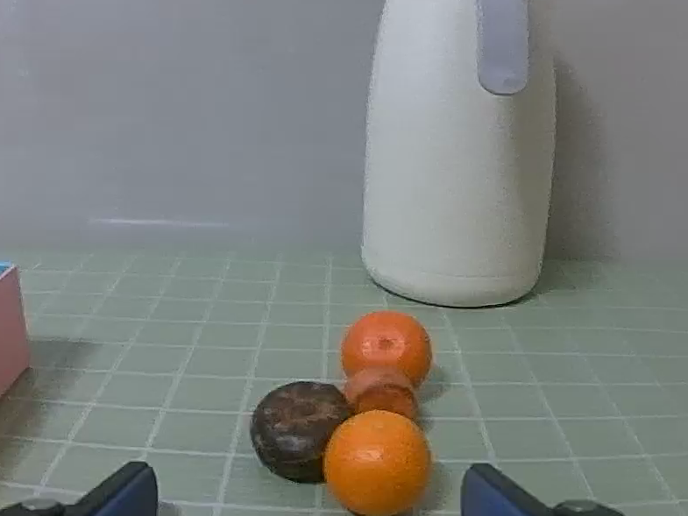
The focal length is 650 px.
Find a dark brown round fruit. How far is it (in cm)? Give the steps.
Pixel: (294, 421)
Endpoints: (275, 473), (317, 382)
Apparent size = √((317 − 275)² + (473 − 382)²) = 100 px
True size ≈ 4.0 cm
Distance = focal length × true size / apparent size = 650 × 4.0 / 100 = 26.0 cm
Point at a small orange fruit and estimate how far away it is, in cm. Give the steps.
Pixel: (378, 453)
Endpoints: (324, 456), (428, 471)
Apparent size = √((428 − 324)² + (471 − 456)²) = 105 px
True size ≈ 3.6 cm
Distance = focal length × true size / apparent size = 650 × 3.6 / 105 = 22.3 cm
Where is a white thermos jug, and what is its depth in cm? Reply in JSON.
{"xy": [460, 113], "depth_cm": 35.2}
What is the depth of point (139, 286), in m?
0.432
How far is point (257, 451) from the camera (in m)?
0.248
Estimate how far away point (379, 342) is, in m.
0.286
